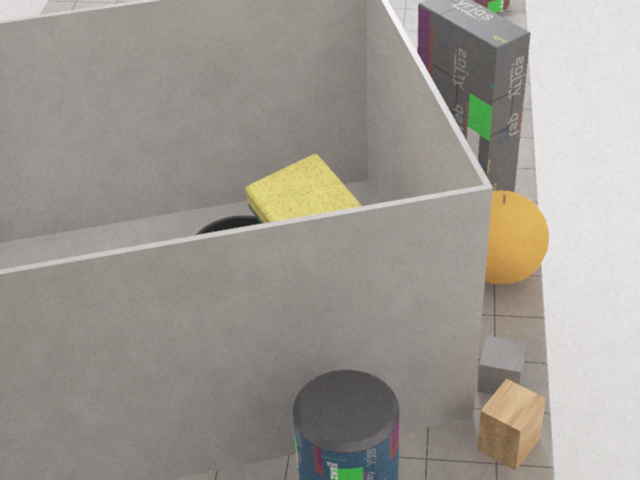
Depth estimate for the box at x=478, y=79, please. I need it in cm. Answer in JSON.
Answer:
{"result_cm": 88.2}
Guess how far the spot at x=515, y=284 is from the lens. I need it in cm. Answer in JSON.
Answer:
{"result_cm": 91.3}
How far back is the spot at x=254, y=149 relative to the block at x=500, y=363, as seen by the camera in cm? Answer in JSON.
Answer:
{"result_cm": 16.5}
What's the z-distance of the spot at x=89, y=0 from the camera in cm? Answer in JSON.
Answer:
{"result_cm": 131.5}
how far away is the spot at x=407, y=21 from the camera in this shot
I need it in cm. Answer in JSON.
Answer:
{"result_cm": 124.7}
Depth estimate for the spot at x=520, y=203, please. I need it in cm. Answer in JSON.
Answer:
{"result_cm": 88.1}
